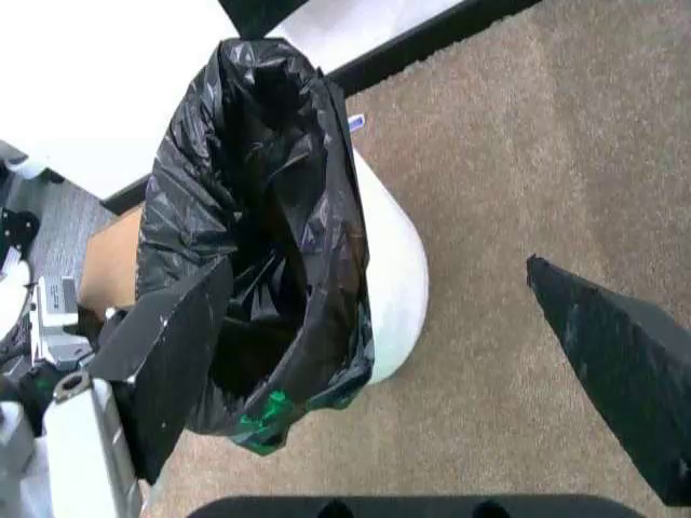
Question: From the viewpoint of this shot, is the spot at pixel (349, 380) under 0.5 meters away?
Answer: yep

Question: Looking at this photo, what's the depth of the spot at pixel (323, 266)?
Answer: Its depth is about 0.234 meters.

Question: In terms of depth, which comes first from the camera: the spot at pixel (315, 422) or the spot at pixel (337, 237)?
Answer: Going with the spot at pixel (337, 237).

